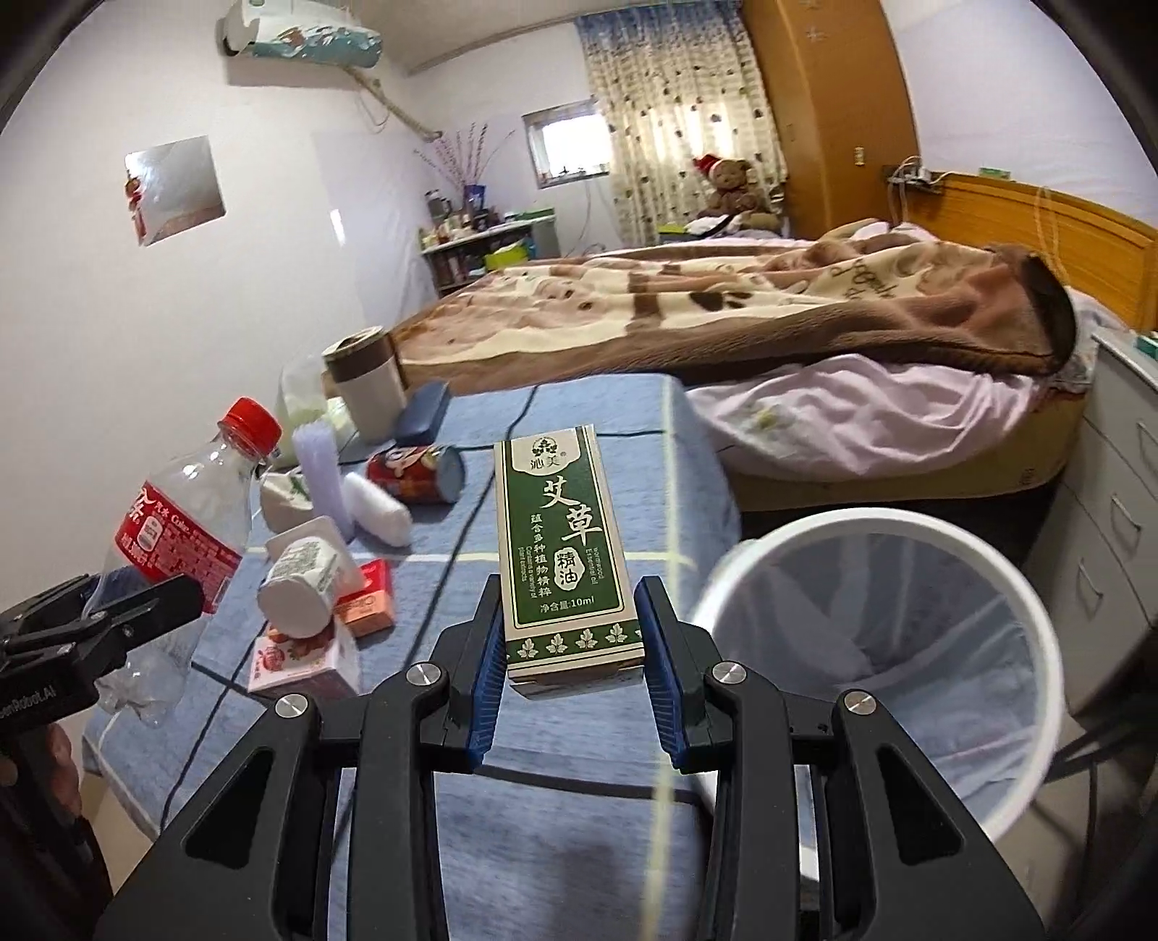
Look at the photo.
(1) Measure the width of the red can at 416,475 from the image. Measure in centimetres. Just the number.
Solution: 4.9
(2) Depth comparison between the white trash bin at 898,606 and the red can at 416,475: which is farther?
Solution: red can
